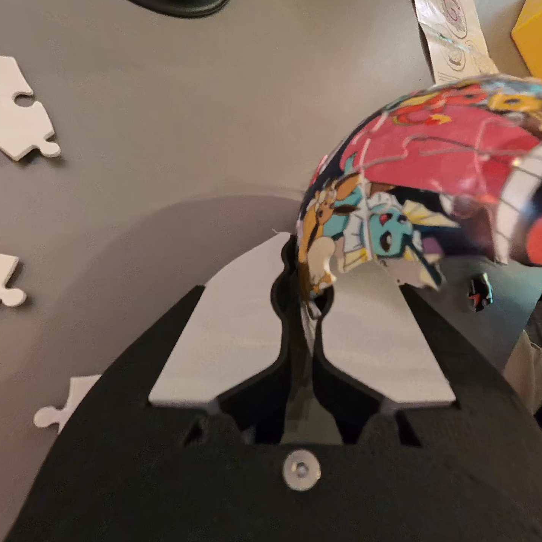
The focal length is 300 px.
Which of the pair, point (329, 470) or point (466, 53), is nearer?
point (329, 470)

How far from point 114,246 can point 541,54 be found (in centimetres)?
58.7

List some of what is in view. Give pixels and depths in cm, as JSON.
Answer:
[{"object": "half-built puzzle ball", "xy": [471, 170], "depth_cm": 6.4}, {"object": "grey table", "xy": [215, 92], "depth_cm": 15.3}, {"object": "leaflet", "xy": [447, 21], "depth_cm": 29.0}]

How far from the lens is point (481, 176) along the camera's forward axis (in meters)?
0.06

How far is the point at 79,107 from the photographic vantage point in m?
0.12

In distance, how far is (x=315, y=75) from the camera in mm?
189

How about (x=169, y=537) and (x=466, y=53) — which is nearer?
(x=169, y=537)

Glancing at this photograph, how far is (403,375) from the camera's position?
0.216 feet

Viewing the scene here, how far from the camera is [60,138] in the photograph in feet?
0.40

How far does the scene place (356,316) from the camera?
8.2 centimetres

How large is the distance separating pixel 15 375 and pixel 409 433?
0.12 m

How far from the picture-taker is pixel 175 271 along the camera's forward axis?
13.3 cm

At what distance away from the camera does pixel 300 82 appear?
181 mm

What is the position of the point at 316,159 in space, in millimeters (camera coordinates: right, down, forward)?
(28, -68, 179)

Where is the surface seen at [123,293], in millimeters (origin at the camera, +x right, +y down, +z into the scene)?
(-55, 8, 123)

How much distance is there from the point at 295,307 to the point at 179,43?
140 millimetres

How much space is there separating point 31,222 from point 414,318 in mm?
128
